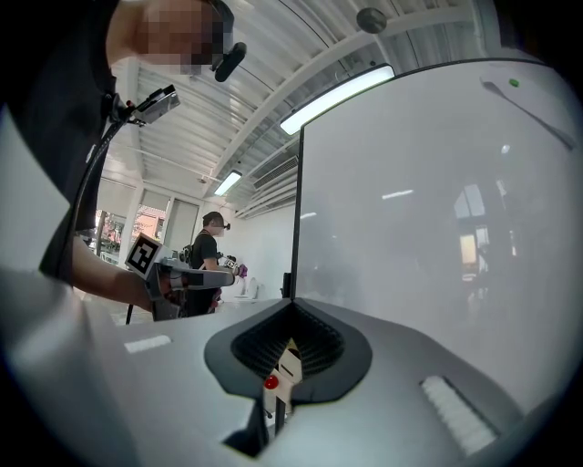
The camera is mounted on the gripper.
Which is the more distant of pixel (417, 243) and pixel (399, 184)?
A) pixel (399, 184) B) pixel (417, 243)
A) pixel (399, 184)
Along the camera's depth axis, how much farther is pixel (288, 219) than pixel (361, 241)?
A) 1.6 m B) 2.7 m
B) 2.7 m
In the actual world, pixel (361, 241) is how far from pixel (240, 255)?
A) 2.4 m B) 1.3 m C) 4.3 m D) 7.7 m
C) 4.3 m
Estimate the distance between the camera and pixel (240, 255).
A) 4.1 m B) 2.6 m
A) 4.1 m
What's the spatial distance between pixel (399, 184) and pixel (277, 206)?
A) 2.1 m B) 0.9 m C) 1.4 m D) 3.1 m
D) 3.1 m
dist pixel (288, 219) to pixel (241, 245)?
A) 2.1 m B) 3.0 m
A) 2.1 m
